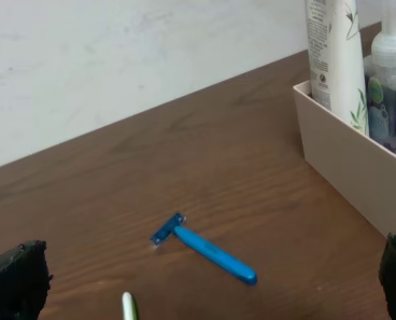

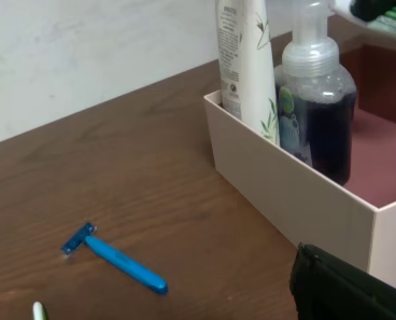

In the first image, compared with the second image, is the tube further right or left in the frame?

right

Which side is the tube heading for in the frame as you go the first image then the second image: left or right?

left

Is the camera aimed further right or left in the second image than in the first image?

right

